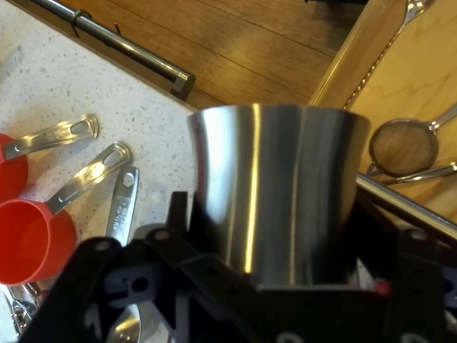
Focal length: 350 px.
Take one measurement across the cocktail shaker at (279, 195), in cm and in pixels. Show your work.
Physical span ≈ 5.9 cm
Opposite edges: (195, 194), (354, 196)
Span in the image = √((354 - 195)² + (196 - 194)²) = 159 px
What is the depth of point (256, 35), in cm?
113.3
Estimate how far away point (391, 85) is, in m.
0.454
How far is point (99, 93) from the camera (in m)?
0.266
